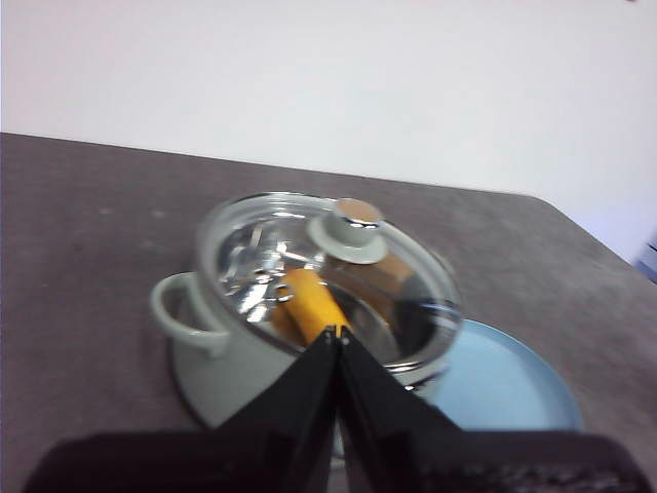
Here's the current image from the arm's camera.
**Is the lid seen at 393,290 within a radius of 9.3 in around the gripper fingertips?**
No

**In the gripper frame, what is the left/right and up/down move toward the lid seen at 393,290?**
Right: 2.4 in, down: 5.6 in

